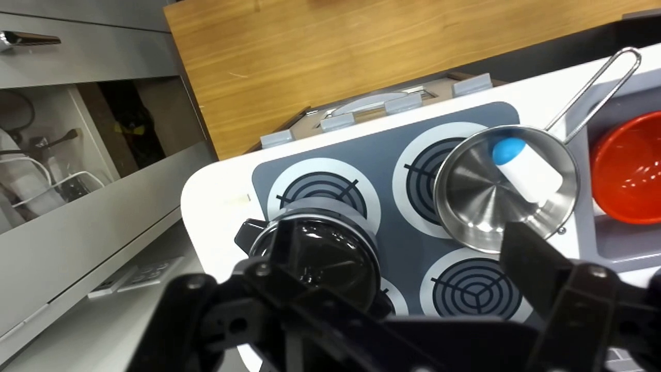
the lid at (336, 246) vs pixel (256, 136), which is further away
Answer in JSON.
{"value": "pixel (256, 136)"}
what depth is pixel (283, 108) at
(Unit: cm) Answer in JSON.
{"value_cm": 87.4}
Pixel (287, 214) or pixel (419, 88), farther from camera? Answer in JSON.
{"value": "pixel (419, 88)"}
What's the 3D distance the lid at (336, 246) to the pot at (326, 204), in cm? Answer in JSON.
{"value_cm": 4.4}
Pixel (287, 214) and pixel (238, 309): distance, in cm? Answer in JSON.
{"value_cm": 21.7}
Pixel (419, 88) and pixel (302, 255): distance, in cm? Answer in JSON.
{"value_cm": 49.6}
How far off is pixel (391, 194) from whoever took this picture, in cm? Answer in JSON.
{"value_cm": 37.4}
Q: distance between pixel (391, 194) and pixel (256, 136), in cm? Answer in JSON.
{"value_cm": 59.6}
